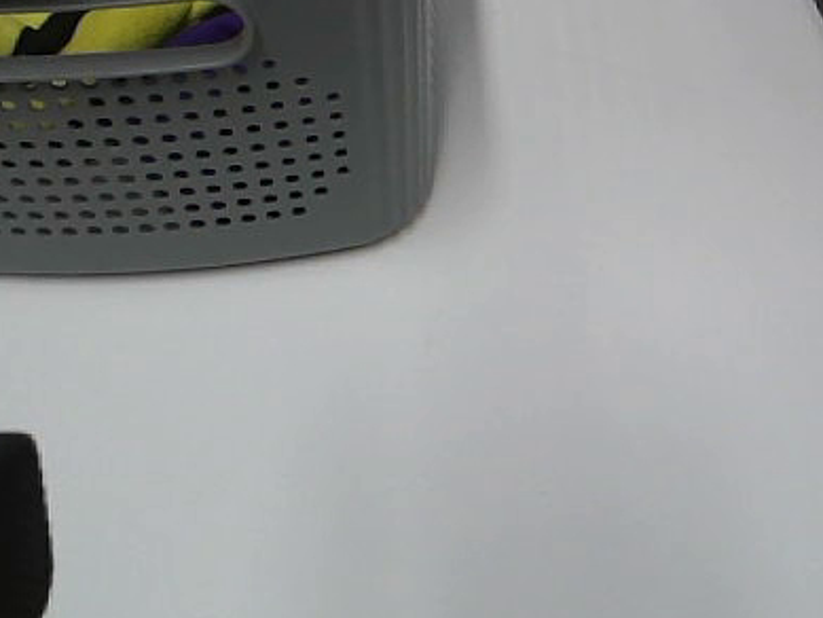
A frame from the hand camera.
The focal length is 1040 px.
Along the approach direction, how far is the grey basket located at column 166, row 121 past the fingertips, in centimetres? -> 25 centimetres or so.
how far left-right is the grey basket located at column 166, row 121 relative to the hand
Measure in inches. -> 4 inches to the left to line up with the grey basket located at column 166, row 121.
